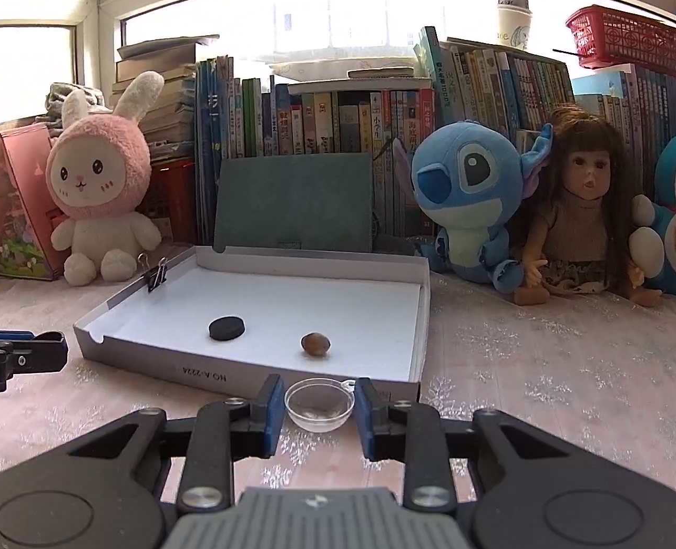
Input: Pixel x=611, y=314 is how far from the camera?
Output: Pixel x=611, y=314 sits about 14.2 inches away.
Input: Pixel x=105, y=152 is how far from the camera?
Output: Pixel x=105, y=152 sits about 16.6 inches away.
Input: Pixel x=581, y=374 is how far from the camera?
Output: Pixel x=581, y=374 sits about 11.0 inches away.
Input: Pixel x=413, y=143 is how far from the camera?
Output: Pixel x=413, y=143 sits about 20.8 inches away.
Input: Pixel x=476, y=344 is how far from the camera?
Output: Pixel x=476, y=344 sits about 13.0 inches away.
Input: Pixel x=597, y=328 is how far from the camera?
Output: Pixel x=597, y=328 sits about 13.4 inches away.
